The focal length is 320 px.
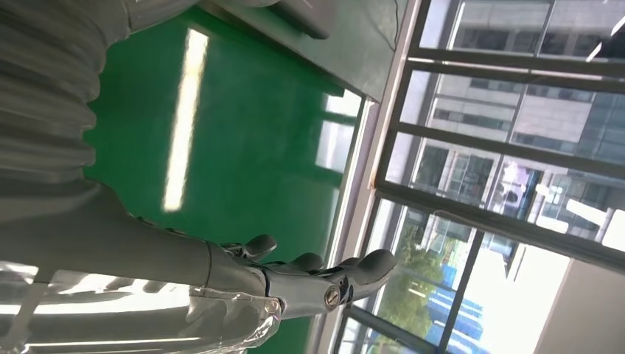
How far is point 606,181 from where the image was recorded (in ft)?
6.670

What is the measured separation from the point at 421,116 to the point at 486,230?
100.4 centimetres

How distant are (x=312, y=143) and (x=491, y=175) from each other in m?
2.192

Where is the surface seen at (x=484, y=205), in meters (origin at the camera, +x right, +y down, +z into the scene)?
(1.285, 0.179, 2.343)

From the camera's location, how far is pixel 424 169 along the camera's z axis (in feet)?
8.419

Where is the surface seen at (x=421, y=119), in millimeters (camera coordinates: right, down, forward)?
(906, -509, 2596)

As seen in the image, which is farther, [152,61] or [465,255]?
[465,255]

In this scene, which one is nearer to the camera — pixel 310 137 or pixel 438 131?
pixel 310 137

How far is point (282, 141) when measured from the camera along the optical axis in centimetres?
52.0

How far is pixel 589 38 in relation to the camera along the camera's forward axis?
2102 mm

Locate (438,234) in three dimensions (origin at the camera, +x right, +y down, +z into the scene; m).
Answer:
(0.994, 0.418, 2.468)

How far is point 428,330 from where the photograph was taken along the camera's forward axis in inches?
97.25

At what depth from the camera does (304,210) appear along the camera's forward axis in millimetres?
634

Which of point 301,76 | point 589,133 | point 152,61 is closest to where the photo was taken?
point 152,61

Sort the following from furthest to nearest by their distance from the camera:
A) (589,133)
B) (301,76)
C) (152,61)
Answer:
(589,133) → (301,76) → (152,61)

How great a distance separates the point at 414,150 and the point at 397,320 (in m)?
1.400

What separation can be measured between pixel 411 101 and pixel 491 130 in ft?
2.126

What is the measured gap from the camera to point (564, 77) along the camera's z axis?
2.159 m

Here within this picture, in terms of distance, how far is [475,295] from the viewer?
91.17 inches

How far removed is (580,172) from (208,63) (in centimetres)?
258.4

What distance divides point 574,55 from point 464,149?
90.9 cm

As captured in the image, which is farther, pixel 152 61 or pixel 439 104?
pixel 439 104

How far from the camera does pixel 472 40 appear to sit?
2448 mm
